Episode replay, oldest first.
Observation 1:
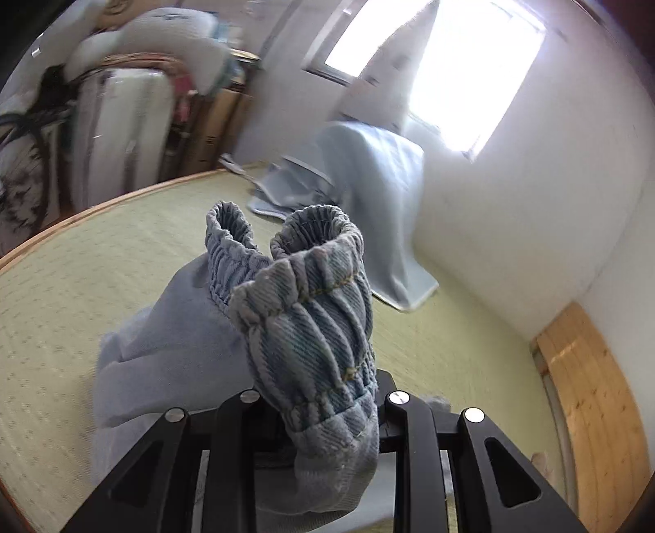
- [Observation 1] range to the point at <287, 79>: 1041mm
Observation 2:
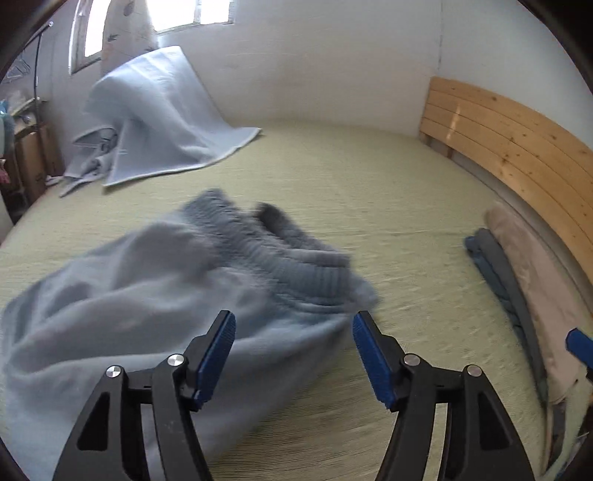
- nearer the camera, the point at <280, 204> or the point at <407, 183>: the point at <280, 204>
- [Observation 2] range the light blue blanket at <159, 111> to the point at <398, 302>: 773mm
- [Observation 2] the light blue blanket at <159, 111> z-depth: 509mm
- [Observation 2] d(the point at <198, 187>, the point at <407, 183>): 523mm
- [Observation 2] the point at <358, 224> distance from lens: 391mm
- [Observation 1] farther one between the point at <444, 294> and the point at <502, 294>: the point at <502, 294>
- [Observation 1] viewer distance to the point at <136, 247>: 446mm
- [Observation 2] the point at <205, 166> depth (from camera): 547mm
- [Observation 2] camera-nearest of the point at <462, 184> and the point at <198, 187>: the point at <198, 187>
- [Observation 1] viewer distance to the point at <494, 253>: 1142mm
